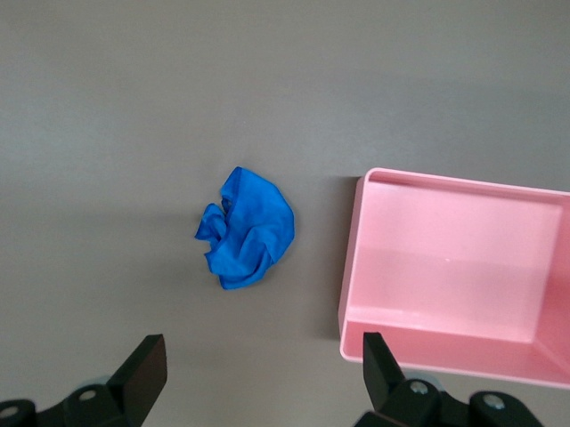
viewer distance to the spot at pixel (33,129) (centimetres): 51.0
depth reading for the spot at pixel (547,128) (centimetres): 49.1
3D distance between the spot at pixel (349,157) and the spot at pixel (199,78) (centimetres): 24.6
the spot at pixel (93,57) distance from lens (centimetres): 49.6
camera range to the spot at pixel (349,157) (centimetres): 50.3
